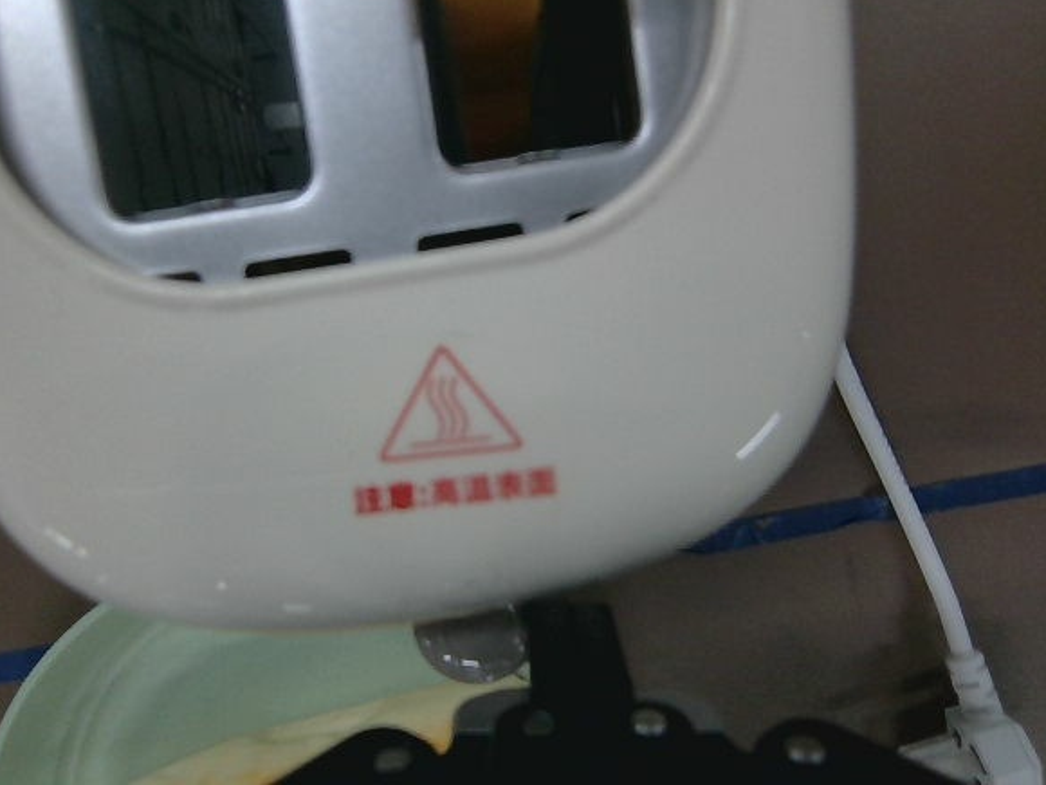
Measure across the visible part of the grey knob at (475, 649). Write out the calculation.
True size ~ 1.5 cm
Opposite edges: (425, 659), (525, 640)
Apparent size = sqrt((525 - 425)**2 + (659 - 640)**2) = 102 px
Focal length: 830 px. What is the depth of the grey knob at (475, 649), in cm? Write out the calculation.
Depth = focal length * true size / apparent size = 830 * 1.5 / 102 = 12.2 cm
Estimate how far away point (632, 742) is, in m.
0.109
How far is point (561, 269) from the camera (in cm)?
10.4
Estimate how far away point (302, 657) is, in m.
0.264
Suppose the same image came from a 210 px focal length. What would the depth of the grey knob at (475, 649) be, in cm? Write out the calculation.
Depth = focal length * true size / apparent size = 210 * 1.5 / 102 = 3.1 cm
